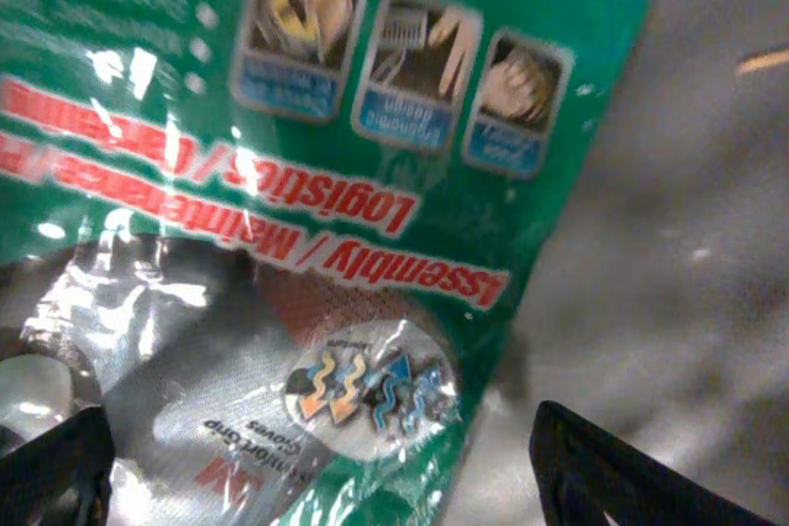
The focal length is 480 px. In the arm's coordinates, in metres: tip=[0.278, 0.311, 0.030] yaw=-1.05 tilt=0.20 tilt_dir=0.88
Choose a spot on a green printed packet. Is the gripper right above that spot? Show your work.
Green printed packet: pixel (347, 138)
Where the gripper would land: (320, 431)
Gap right in the image: about 0.004 m
Gap up in the image: about 0.058 m
Image right, in the arm's axes = (cos(yaw), sin(yaw)) = (cos(-1.05), sin(-1.05)) = (0.498, -0.867)
Image up, in the arm's axes = (-sin(yaw), cos(yaw)) = (0.867, 0.498)
Move = gap right * image right + gap up * image up = 0.004 * (0.498, -0.867) + 0.058 * (0.867, 0.498) = (0.052, 0.025) m
Target = tip + move = (0.278, 0.311) + (0.052, 0.025) = (0.330, 0.336) m
Length of the move = sqrt(0.052^2 + 0.025^2) = 0.058 m
Lined up (within 0.02 m)? 0.058 >= 0.02, so no
